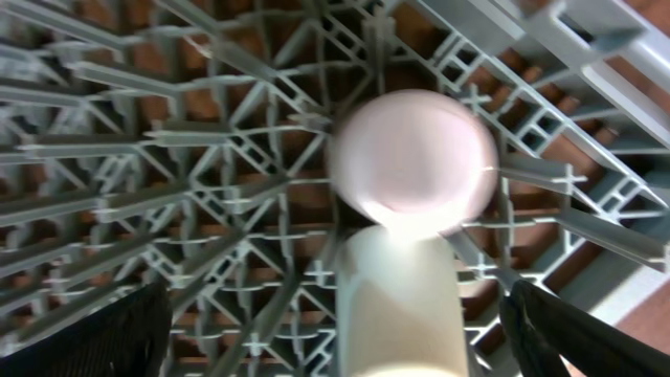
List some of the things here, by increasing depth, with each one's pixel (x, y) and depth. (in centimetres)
- white bottle: [399, 308]; 16.4 cm
- gray plastic dish rack: [172, 150]; 25.2 cm

